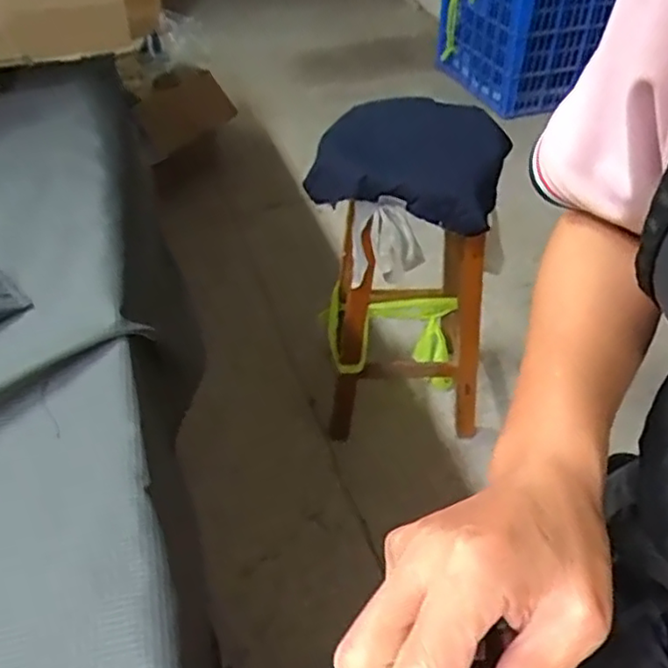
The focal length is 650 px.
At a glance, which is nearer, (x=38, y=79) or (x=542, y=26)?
(x=38, y=79)

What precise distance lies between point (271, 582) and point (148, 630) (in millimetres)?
886

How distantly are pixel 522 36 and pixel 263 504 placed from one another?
65.23 inches

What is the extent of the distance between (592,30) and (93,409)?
2.294 meters

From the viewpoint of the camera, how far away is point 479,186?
3.094ft

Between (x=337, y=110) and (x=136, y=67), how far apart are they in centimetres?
97.0

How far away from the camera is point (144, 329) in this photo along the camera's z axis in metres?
0.439

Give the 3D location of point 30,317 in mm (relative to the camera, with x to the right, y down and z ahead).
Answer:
(-205, -11, 441)

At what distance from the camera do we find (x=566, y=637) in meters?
0.205

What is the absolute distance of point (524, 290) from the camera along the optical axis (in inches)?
65.36

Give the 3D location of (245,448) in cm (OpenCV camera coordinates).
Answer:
(-16.2, 20.9, 119.1)

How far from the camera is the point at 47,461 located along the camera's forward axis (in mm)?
364

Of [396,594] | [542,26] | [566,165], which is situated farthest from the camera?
[542,26]

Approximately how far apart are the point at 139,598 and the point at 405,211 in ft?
2.459

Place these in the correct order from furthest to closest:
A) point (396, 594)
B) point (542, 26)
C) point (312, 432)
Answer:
point (542, 26) > point (312, 432) > point (396, 594)

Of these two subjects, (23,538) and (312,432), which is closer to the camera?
(23,538)

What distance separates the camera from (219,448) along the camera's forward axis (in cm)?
115.1

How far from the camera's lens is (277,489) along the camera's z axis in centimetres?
122.5

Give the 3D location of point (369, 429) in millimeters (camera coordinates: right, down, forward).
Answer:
(77, 207, 1420)

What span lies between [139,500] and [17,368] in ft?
0.386

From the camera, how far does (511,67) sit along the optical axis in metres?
2.108

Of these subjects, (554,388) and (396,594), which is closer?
(396,594)

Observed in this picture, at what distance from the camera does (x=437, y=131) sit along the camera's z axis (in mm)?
1014
